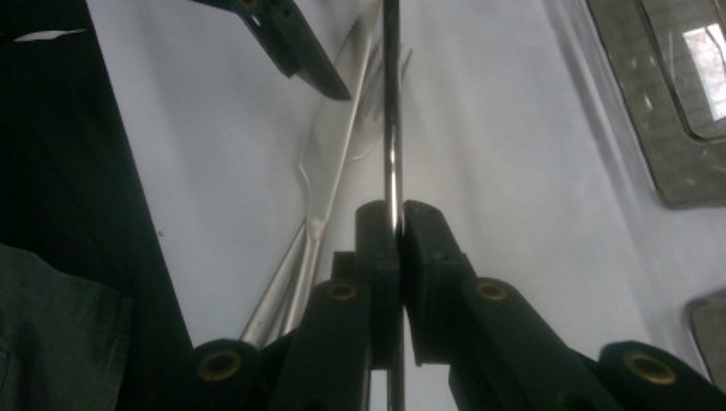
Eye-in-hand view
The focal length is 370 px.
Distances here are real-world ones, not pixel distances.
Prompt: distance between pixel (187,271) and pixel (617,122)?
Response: around 9.8 in

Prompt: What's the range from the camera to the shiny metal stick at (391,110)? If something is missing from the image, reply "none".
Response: around 3.5 in

